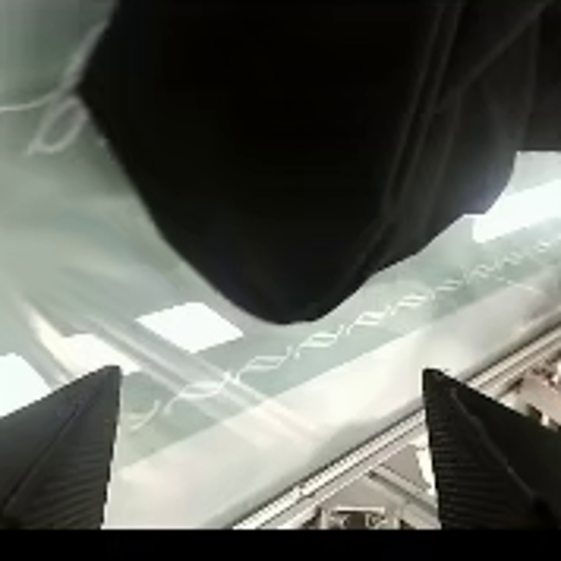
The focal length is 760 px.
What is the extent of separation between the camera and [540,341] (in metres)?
0.523

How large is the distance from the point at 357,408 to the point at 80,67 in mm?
228

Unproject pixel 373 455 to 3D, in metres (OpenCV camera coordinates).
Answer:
(0.050, 0.094, 0.406)

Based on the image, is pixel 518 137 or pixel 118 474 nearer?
pixel 118 474

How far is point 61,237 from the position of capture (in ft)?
0.755

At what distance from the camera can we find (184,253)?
0.268 metres

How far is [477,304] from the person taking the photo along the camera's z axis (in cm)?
44.3

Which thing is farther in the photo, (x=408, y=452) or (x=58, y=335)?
(x=408, y=452)

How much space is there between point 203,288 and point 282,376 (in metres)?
0.070

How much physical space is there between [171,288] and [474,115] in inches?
7.02

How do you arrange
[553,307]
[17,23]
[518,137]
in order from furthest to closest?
[553,307] → [518,137] → [17,23]

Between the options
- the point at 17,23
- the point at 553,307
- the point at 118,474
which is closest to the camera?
the point at 17,23

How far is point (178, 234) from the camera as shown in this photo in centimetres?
26.3

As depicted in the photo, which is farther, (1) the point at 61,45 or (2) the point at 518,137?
(2) the point at 518,137

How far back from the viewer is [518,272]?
0.471 metres

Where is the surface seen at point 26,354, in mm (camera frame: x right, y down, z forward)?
(-78, 23, 234)

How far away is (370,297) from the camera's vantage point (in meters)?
0.359

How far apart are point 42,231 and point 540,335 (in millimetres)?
399

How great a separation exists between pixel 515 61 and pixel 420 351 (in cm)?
15.7

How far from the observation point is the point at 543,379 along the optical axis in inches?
20.31

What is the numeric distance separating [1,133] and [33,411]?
0.434 ft

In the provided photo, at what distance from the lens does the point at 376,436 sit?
1.331 ft

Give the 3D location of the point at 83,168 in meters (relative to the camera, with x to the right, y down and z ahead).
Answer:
(-0.060, -0.034, 0.229)
